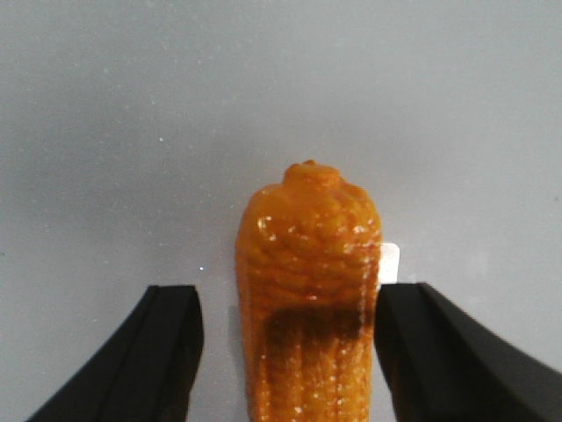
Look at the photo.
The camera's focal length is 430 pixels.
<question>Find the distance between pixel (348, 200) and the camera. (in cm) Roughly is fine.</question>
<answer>I'd say 12cm.</answer>
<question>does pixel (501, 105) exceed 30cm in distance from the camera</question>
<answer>no</answer>
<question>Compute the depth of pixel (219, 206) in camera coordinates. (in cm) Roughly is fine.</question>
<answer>I'd estimate 16cm.</answer>
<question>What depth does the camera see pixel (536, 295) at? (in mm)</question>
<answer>Pixel (536, 295) sits about 166mm away.</answer>
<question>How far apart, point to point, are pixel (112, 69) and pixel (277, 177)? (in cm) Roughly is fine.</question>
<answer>~7cm</answer>
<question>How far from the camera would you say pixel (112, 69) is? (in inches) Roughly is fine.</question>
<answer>Estimated at 6in.</answer>
